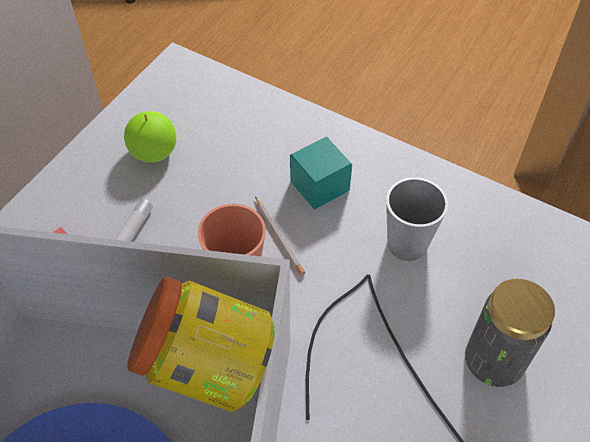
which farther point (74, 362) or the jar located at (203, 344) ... Point (74, 362)
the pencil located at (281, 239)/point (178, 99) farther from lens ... Point (178, 99)
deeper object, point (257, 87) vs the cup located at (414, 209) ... Point (257, 87)
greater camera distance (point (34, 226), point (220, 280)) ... Point (34, 226)
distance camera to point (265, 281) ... 681 millimeters
